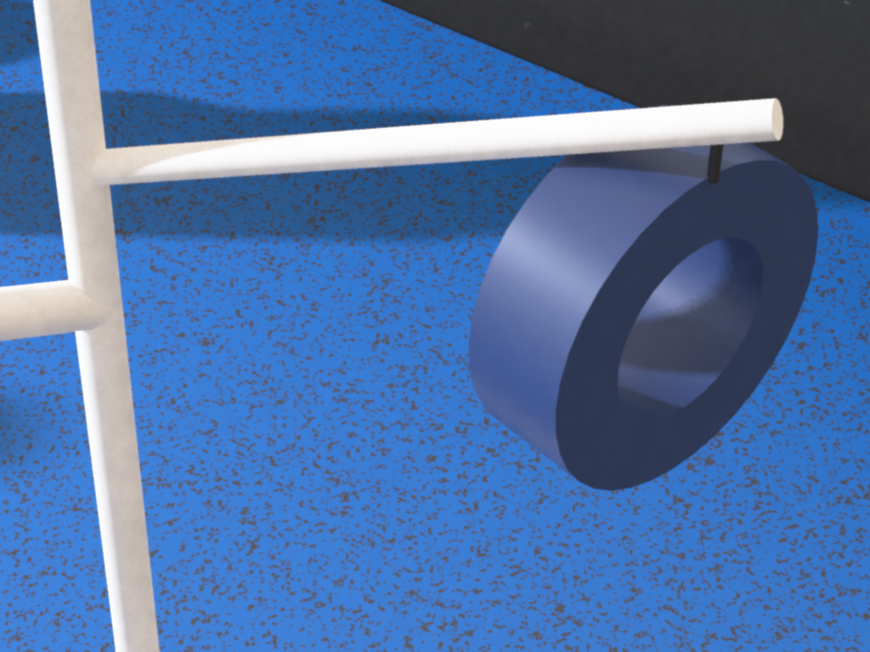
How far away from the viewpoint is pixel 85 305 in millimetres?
353

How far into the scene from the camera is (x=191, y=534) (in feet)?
2.298

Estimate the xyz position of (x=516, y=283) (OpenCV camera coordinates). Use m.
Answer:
(0.012, -0.006, 0.305)

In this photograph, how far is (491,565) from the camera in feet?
2.268

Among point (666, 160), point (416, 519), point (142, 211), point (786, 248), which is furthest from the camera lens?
point (142, 211)

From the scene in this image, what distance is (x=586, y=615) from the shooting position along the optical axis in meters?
0.675

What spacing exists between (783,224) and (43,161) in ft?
1.923

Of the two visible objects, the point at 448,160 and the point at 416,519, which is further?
the point at 416,519

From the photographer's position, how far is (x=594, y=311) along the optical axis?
0.298m

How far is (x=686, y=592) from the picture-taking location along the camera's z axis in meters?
0.683

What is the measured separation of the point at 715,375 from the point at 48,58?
116 millimetres

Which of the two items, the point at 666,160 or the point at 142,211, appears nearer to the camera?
the point at 666,160

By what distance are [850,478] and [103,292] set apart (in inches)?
16.76

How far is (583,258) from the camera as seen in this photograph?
299 millimetres

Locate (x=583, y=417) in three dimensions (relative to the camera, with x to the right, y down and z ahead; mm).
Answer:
(22, 14, 311)

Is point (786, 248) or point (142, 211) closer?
point (786, 248)

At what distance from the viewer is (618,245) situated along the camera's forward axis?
0.975ft

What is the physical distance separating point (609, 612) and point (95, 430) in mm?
331

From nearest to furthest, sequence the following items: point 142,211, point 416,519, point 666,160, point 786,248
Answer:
point 666,160, point 786,248, point 416,519, point 142,211

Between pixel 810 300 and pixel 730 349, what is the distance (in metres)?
0.478

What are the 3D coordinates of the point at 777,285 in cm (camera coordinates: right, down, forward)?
(5.4, -0.6, 33.1)

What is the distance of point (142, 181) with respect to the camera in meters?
0.337
